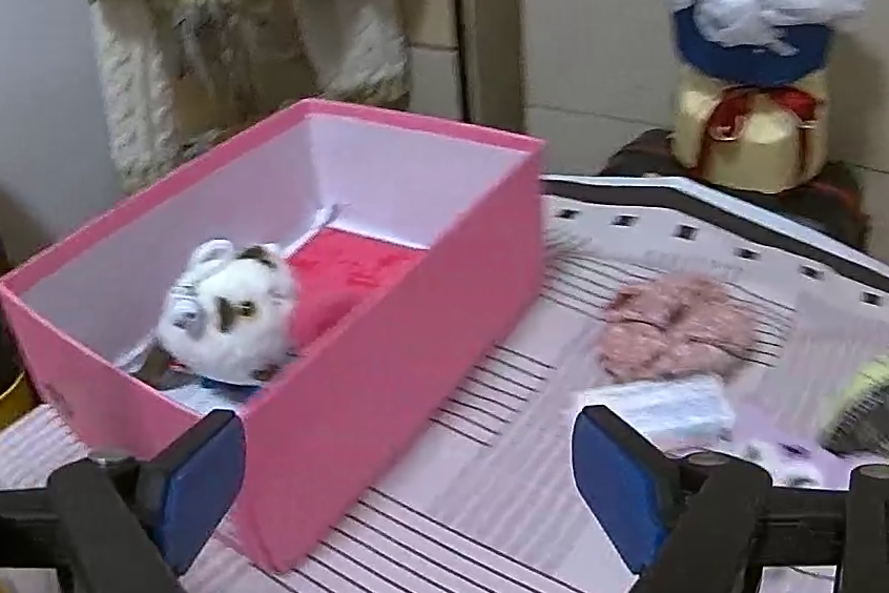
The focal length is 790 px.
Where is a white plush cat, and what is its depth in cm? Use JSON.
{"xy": [226, 314], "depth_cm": 42.8}
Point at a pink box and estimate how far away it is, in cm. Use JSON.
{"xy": [302, 432], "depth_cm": 35.3}
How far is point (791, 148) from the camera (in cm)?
85.2
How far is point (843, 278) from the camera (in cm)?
55.4
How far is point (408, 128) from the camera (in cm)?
55.6
